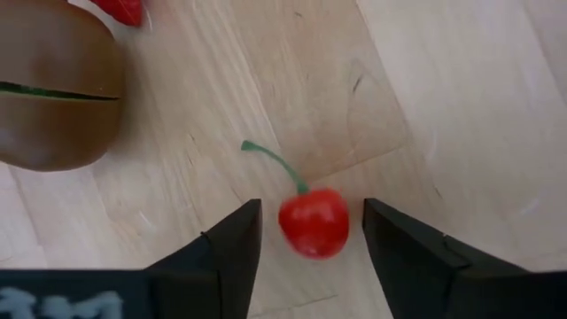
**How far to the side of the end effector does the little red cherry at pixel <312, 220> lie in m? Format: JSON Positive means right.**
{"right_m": -0.001}

